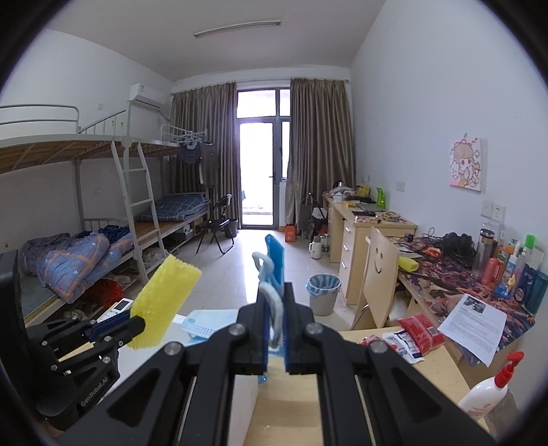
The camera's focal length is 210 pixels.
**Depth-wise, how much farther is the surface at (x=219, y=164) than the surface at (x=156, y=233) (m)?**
1.59 meters

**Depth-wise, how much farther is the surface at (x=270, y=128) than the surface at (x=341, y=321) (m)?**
1.90 meters

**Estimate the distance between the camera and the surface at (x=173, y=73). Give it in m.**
2.75 meters

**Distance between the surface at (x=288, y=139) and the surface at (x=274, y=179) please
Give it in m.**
0.74 meters

